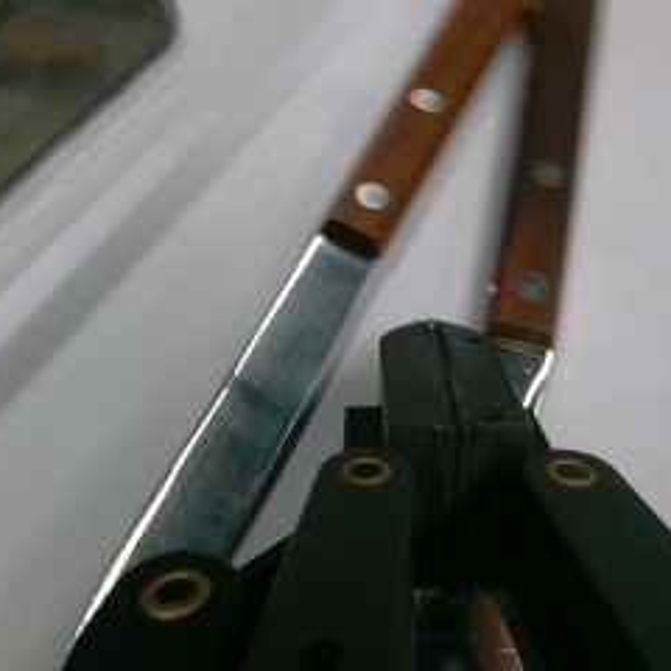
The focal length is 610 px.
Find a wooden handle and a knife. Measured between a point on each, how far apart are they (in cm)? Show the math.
Wooden handle: at (392, 171), depth ~ 12.2 cm
Knife: at (197, 513), depth ~ 10.1 cm
Gap across the image ~ 7.0 cm
Depth gap = 12.2 - 10.1 = 2.1 cm
Total distance = sqrt(gap across the image**2 + depth gap**2) = sqrt(7.0**2 + 2.1**2) = 7.3 cm
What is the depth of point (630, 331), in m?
0.120
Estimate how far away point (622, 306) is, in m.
0.123
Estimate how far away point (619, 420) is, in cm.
11.3
